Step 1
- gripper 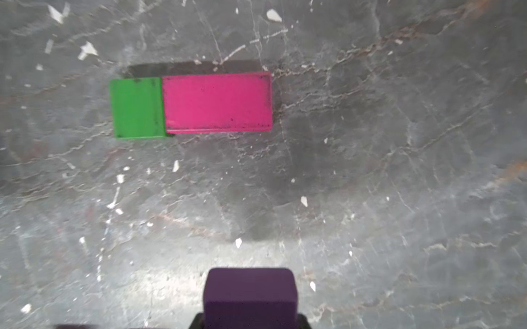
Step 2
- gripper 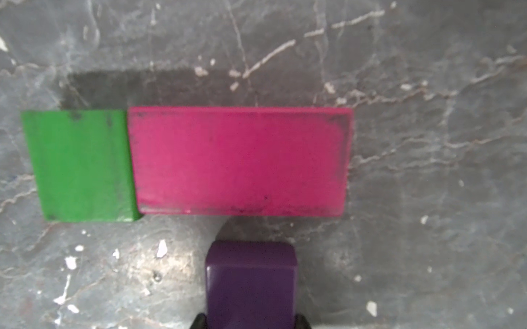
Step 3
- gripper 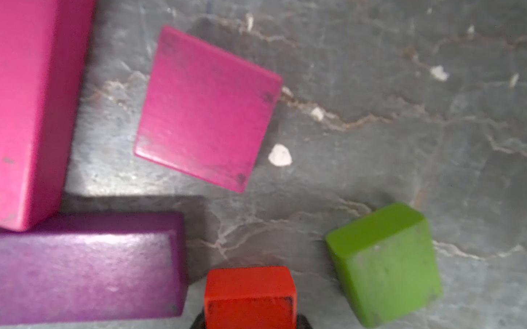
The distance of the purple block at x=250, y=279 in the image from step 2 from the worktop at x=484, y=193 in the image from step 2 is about 8 centimetres.
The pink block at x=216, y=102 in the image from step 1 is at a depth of 14 centimetres.
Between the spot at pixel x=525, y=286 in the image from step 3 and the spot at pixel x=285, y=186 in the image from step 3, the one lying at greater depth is the spot at pixel x=525, y=286 in the image from step 3.
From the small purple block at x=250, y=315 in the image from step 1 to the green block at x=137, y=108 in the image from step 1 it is 12 centimetres.
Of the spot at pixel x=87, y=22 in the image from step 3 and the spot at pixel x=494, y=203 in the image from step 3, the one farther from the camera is the spot at pixel x=494, y=203 in the image from step 3.
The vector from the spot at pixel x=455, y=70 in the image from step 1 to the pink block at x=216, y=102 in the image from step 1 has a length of 14 centimetres.
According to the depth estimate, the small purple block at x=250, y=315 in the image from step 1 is 7 centimetres from the camera.
